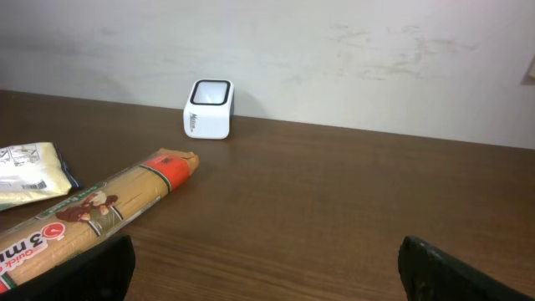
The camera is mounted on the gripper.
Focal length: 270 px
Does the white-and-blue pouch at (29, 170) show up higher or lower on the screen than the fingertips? higher
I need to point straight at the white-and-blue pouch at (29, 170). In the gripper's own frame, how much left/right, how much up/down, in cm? left 33.9 cm, then down 11.6 cm
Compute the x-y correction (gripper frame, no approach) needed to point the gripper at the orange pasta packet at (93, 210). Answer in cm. left 19.7 cm, then down 11.9 cm
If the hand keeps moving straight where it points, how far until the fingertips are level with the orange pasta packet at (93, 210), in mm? 177 mm
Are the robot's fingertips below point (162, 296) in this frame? no
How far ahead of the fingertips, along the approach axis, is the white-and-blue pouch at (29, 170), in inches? 10.3 in
